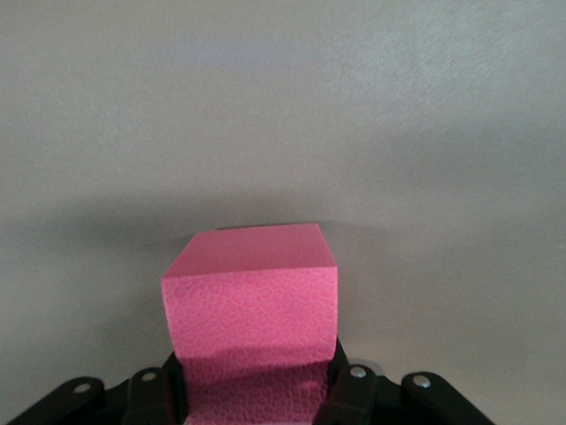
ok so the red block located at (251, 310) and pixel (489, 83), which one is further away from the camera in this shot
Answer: pixel (489, 83)
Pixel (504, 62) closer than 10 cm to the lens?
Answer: nope
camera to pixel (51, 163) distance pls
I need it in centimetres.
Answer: 18.0
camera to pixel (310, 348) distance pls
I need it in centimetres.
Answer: 12.0
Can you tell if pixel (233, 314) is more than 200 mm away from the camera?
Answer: nope
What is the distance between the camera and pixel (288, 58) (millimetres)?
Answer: 168
